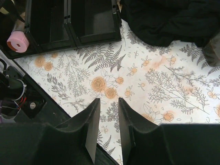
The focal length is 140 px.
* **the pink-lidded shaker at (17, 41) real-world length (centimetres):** 6.5
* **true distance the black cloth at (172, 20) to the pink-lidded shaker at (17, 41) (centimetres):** 37.0
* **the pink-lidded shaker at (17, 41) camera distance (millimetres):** 340
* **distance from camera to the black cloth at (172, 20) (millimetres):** 275
